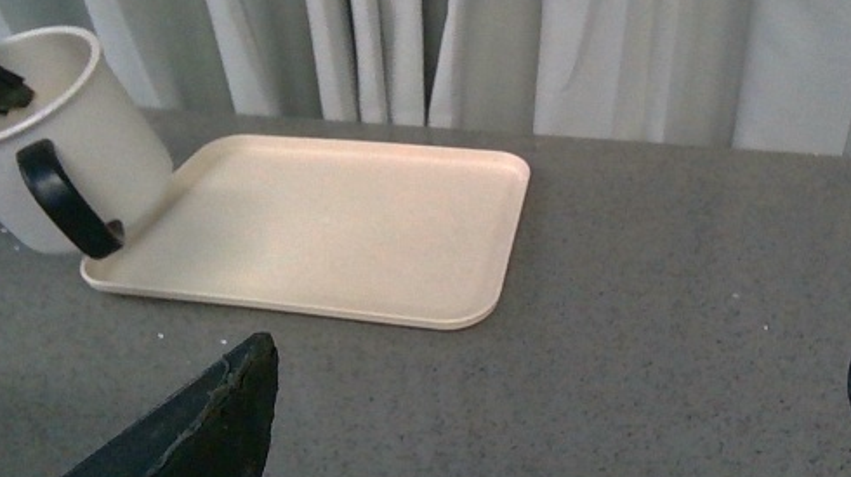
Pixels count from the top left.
Prompt: Does the mug located at (56, 134) appear on the right-hand side relative to the gripper? True or false?
Response: False

Prompt: Approach-axis distance from fingertips to the mug located at (56, 134), please. I need it in millimeters.
Response: 276

